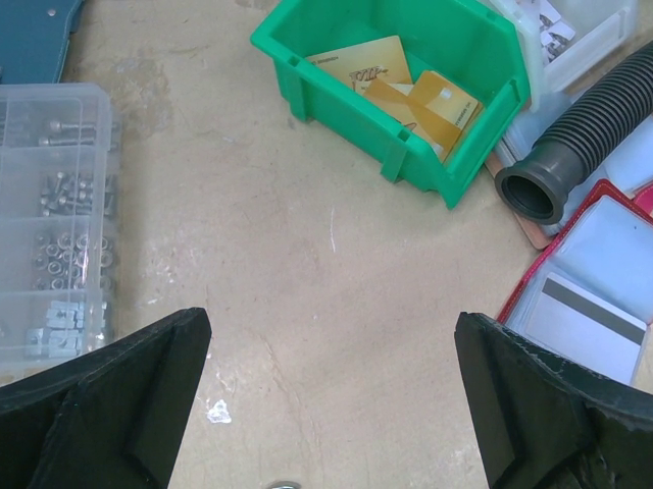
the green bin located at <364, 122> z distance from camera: 32 centimeters
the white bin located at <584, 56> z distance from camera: 34 centimeters
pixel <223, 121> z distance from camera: 37 centimeters
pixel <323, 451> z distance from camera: 32 centimeters
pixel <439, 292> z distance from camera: 34 centimeters
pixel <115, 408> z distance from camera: 9 centimeters
